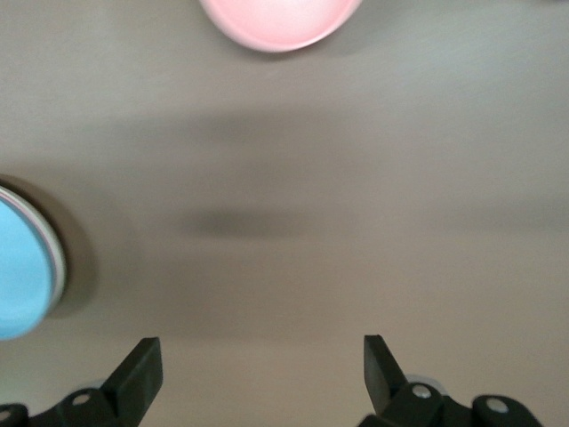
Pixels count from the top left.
<question>Tell the distance of the fingers tips to the pink plate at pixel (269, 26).</question>
<answer>26 centimetres.</answer>
